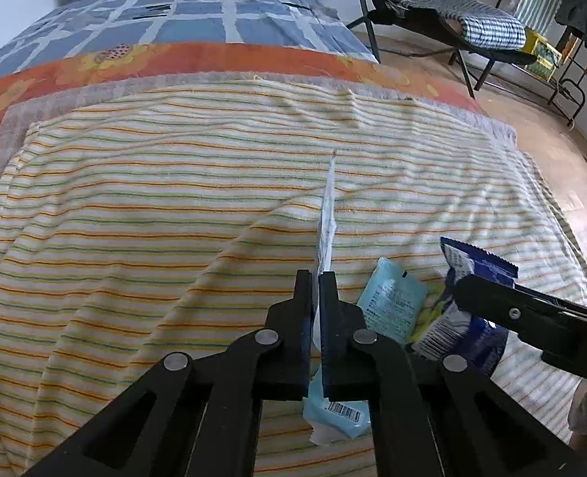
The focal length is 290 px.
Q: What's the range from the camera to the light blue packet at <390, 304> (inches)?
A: 5.7 inches.
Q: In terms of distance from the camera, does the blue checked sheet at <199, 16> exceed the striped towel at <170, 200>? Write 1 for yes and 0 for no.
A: 1
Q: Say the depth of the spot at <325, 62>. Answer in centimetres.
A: Close to 32.7 centimetres.
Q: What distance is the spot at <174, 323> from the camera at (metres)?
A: About 0.123 metres from the camera.
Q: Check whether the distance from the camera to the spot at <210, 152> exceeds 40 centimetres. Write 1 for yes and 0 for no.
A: 0
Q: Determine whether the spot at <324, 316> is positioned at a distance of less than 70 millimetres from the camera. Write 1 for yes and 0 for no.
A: 0
